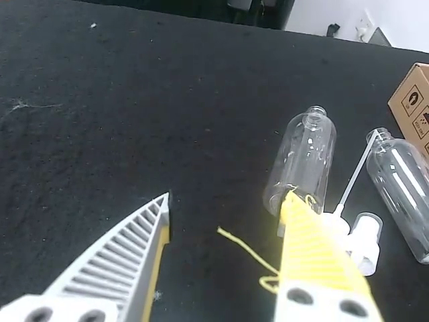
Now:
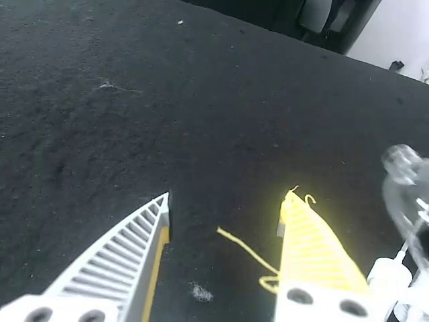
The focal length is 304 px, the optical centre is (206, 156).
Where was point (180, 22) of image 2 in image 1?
[93, 25]
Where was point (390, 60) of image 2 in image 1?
[325, 24]
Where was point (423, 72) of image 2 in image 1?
[357, 29]
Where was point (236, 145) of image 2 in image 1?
[168, 138]
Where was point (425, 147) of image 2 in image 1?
[353, 101]
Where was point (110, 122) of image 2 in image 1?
[30, 143]
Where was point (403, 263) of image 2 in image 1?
[344, 215]
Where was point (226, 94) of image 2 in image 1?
[152, 89]
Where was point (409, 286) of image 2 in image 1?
[350, 236]
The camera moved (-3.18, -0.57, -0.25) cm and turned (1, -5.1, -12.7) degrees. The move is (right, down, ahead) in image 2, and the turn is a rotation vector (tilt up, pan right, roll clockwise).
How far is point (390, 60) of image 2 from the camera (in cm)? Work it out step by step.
Match in image 1: (325, 24)
Lens distortion: small
Corrected for the turn = (325, 24) rotated by (-1, 5.1, 12.7) degrees = (383, 58)
Parallax in x = 383 - 390 = -7 px, too small to triangulate
Estimated depth ≈ 155.5 cm
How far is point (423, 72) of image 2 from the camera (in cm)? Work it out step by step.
Match in image 1: (357, 29)
Lens distortion: small
Corrected for the turn = (357, 29) rotated by (-1, 5.1, 12.7) degrees = (417, 69)
Parallax in x = 417 - 423 = -6 px, too small to triangulate
Estimated depth ≈ 154.5 cm
